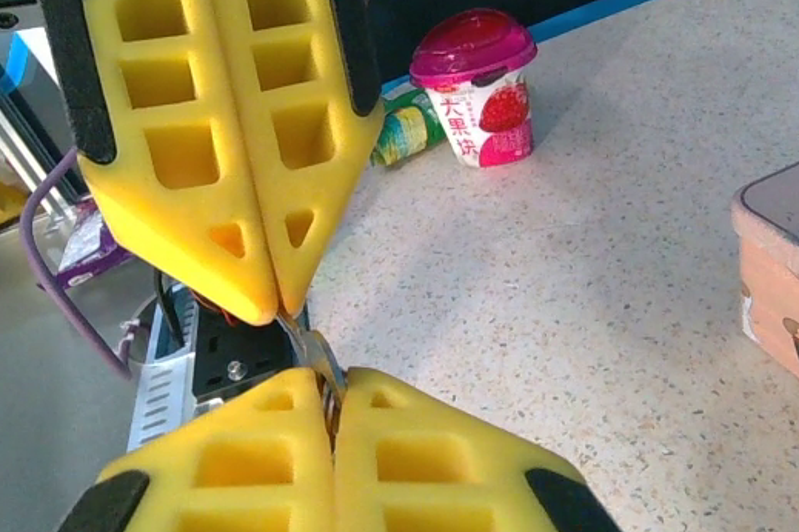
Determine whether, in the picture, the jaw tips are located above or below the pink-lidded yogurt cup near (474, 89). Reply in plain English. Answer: The jaw tips appear below the pink-lidded yogurt cup near (474, 89) in the picture.
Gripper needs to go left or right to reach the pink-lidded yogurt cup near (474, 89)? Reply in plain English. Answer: To reach the pink-lidded yogurt cup near (474, 89), the hand has to go right.
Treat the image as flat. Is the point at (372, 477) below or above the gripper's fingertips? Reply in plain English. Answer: The point at (372, 477) appears below the gripper's fingertips in the image.
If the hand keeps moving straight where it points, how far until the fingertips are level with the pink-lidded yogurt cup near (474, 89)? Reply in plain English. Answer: To be level with the pink-lidded yogurt cup near (474, 89), the gripper must still advance 37.3 centimetres.
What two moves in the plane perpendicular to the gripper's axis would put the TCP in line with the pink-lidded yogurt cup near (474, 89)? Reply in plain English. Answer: The sideways and vertical offset from the gripper's axis to the pink-lidded yogurt cup near (474, 89) is 11.0 centimetres to the right and 6.9 centimetres down.
